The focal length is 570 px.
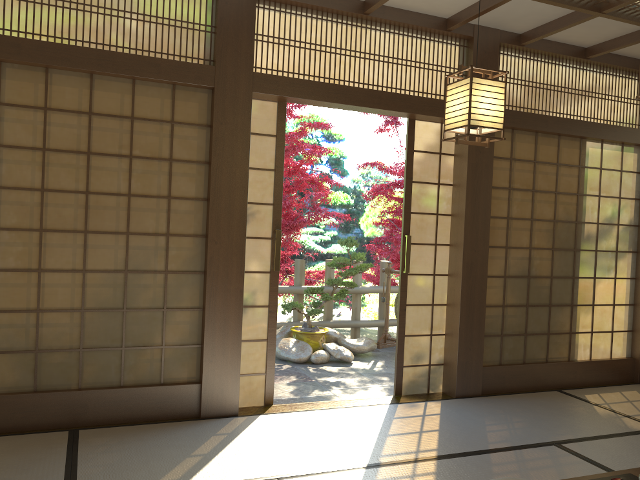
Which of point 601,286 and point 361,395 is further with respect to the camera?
point 601,286

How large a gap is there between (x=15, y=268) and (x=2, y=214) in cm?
34

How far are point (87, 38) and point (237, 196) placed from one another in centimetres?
136

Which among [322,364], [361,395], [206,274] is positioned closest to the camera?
[206,274]

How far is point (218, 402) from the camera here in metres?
3.90

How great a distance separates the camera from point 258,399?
421 centimetres

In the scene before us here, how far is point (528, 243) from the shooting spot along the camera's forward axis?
496 cm

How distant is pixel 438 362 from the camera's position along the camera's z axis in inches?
189

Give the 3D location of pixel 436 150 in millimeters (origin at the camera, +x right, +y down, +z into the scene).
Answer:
(960, -737, 4706)

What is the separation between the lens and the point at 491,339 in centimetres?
485

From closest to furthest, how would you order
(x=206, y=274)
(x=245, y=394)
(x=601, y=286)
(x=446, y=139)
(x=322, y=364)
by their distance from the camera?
(x=446, y=139) < (x=206, y=274) < (x=245, y=394) < (x=601, y=286) < (x=322, y=364)

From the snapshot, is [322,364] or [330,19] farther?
[322,364]

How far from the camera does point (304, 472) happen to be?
3.08m

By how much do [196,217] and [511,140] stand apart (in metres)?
2.73

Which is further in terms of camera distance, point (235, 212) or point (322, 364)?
point (322, 364)

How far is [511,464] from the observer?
3.32 meters

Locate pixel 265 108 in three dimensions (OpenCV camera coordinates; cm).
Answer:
(-39, -95, 415)

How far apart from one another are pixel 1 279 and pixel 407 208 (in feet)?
9.57

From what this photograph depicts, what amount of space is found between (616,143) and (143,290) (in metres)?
4.36

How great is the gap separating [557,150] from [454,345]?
196cm

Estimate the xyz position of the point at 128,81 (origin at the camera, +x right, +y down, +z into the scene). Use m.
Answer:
(-1.24, -1.02, 3.69)

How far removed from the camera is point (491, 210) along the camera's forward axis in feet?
15.8

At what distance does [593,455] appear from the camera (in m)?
3.53
